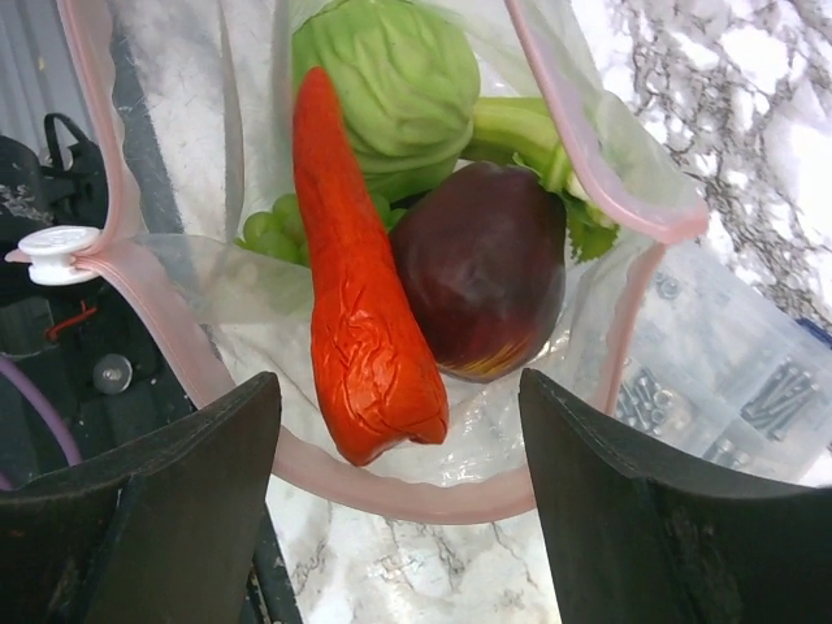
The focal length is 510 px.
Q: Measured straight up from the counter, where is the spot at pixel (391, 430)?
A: 0.225 m.
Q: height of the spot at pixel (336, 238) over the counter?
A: 0.212 m.
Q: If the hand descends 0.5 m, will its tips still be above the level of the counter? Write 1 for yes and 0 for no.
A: 0.
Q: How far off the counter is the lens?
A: 0.365 m.
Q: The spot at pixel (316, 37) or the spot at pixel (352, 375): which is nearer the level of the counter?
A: The spot at pixel (316, 37).
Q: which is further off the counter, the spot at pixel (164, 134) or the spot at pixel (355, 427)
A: The spot at pixel (355, 427).
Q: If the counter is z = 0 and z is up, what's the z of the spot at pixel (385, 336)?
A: 0.223 m.
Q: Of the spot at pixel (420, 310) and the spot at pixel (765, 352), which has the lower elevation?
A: The spot at pixel (765, 352).
